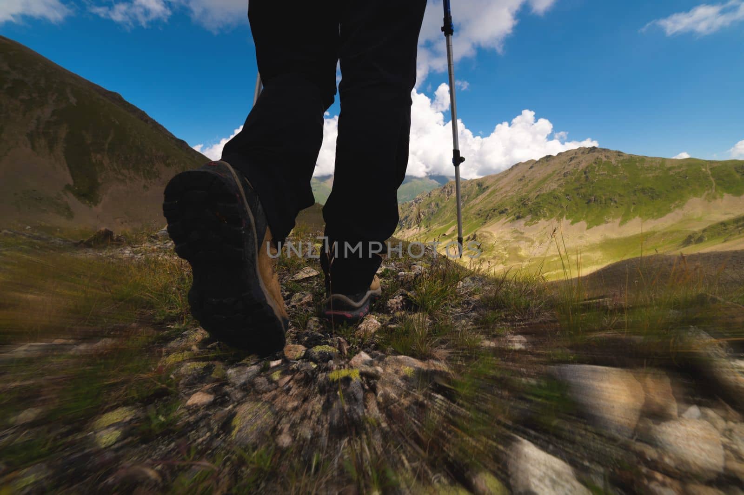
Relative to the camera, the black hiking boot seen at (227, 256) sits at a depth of 50 centimeters.
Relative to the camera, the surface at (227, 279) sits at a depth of 50 centimeters.
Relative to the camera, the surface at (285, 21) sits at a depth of 61 centimeters.
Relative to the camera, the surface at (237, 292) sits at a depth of 50 centimeters.
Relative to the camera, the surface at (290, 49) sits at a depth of 61 centimeters.
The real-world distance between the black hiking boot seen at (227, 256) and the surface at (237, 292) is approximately 5 centimeters.
